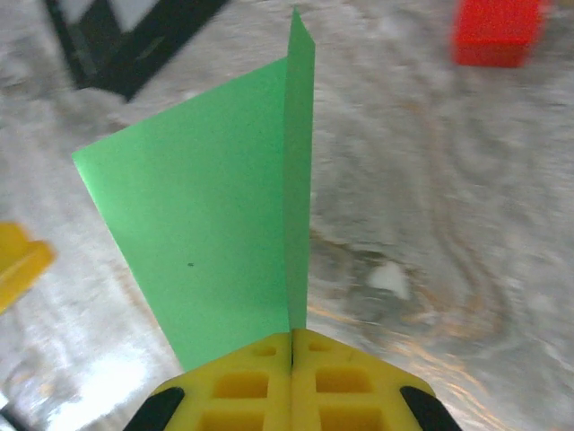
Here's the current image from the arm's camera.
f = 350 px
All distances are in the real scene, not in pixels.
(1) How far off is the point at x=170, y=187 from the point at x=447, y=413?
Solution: Roughly 0.103 metres.
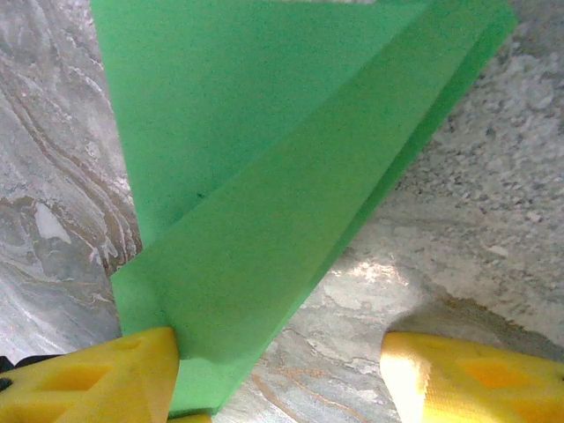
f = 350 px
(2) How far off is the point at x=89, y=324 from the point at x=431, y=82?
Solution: Roughly 0.175 metres.
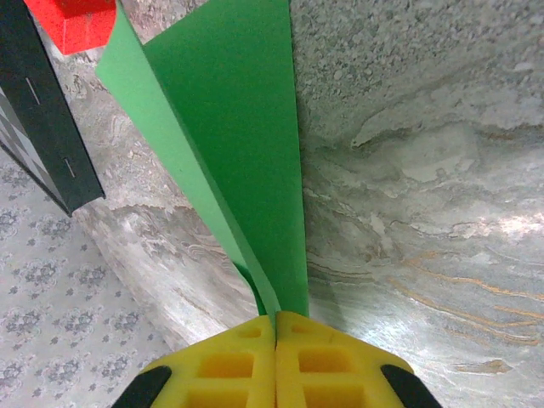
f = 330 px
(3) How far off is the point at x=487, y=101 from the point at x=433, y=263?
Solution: Roughly 0.060 metres.
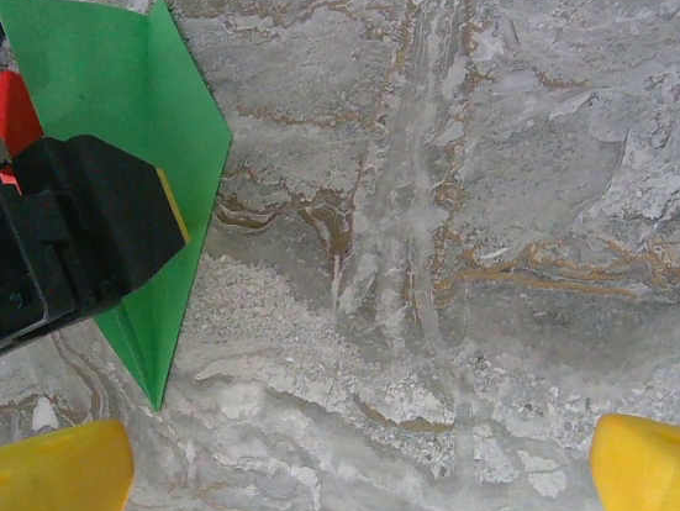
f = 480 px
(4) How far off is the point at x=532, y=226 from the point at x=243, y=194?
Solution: Roughly 0.128 metres.
